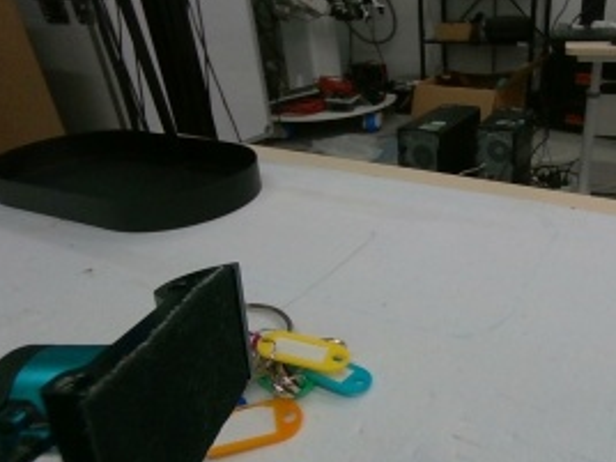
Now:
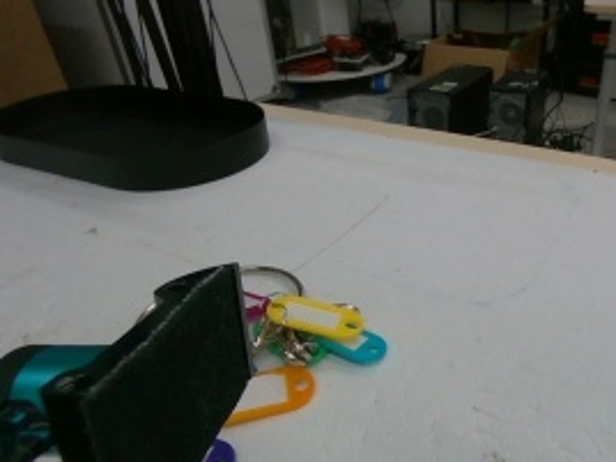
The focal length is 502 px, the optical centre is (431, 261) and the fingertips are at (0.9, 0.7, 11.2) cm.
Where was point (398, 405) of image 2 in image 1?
[382, 434]
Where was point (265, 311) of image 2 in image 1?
[256, 346]
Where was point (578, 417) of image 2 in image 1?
[552, 442]
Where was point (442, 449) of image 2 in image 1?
out of view
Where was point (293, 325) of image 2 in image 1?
[281, 359]
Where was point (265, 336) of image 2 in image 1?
[255, 370]
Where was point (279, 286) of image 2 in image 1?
[269, 322]
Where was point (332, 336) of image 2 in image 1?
[319, 369]
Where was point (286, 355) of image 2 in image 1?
[274, 387]
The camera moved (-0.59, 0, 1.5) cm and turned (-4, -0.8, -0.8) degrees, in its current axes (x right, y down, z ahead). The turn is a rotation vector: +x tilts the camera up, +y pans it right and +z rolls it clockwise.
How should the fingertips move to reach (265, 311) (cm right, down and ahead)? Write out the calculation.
Match in image 1: (256, 346)
Lens distortion: small
Corrected for the turn = (256, 346) rotated by (4, 0.8, 0.8) degrees = (264, 308)
Shift in y = 308 - 311 = -3 px, too small to triangulate
Depth ≈ 25.9 cm
Right of the camera = (x - centre x) * depth / focal length = (265 - 431) * 25.9 / 502 = -8.6 cm
Down from the camera = (y - centre y) * depth / focal length = (311 - 261) * 25.9 / 502 = 2.6 cm
From the fingertips = (right, down, depth) - fingertips = (-8.6, 2.6, 25.9) - (0.9, 0.7, 11.2) = (-9.5, 1.9, 14.7) cm
If I closed now, would that point be between the fingertips? no
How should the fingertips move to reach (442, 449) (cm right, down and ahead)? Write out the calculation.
Match in image 1: out of view, so can't triangulate
Depth ≈ 20.0 cm
Right of the camera = (x - centre x) * depth / focal length = (442 - 431) * 20.0 / 502 = 0.4 cm
Down from the camera = (y - centre y) * depth / focal length = (449 - 261) * 20.0 / 502 = 7.5 cm
From the fingertips = (right, down, depth) - fingertips = (0.4, 7.5, 20.0) - (0.9, 0.7, 11.2) = (-0.5, 6.8, 8.8) cm
If I closed now, would that point be between the fingertips? no
